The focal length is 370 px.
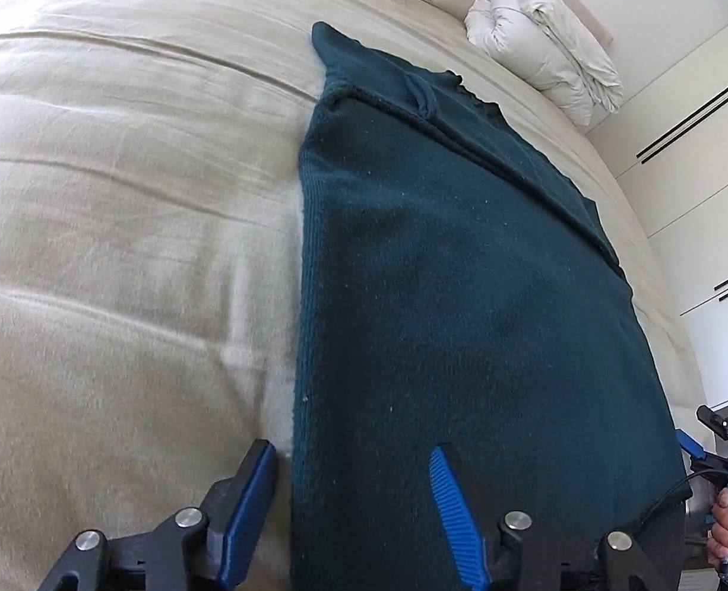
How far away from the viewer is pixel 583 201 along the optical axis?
48.2cm

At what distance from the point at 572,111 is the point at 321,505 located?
1.63 metres

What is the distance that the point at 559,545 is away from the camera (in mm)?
56

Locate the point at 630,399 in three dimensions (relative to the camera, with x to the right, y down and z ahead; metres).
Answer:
(0.247, 0.084, 0.258)

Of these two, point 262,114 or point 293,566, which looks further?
point 262,114

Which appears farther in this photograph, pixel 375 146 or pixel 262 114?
pixel 375 146

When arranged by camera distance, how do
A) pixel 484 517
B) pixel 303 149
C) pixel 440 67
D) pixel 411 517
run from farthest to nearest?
pixel 440 67 > pixel 303 149 > pixel 411 517 > pixel 484 517

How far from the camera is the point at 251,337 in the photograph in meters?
0.12

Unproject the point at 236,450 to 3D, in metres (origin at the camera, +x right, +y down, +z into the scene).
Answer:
(-0.039, 0.046, 0.097)

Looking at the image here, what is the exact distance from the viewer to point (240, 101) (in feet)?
0.60

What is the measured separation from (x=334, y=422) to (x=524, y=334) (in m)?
0.14

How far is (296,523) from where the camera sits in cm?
9.0

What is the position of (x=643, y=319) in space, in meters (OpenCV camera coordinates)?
(0.424, 0.017, 0.431)

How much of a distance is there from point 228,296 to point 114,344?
0.144ft

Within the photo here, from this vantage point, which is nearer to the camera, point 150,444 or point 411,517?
point 150,444

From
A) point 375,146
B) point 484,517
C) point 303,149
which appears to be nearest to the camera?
point 484,517

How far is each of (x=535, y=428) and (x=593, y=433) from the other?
76mm

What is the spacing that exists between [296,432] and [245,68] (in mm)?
236

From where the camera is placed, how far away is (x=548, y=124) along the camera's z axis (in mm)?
774

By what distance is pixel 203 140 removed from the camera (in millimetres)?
154

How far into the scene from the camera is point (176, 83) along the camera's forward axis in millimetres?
167

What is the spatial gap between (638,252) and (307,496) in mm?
885

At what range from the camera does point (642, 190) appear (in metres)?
1.63
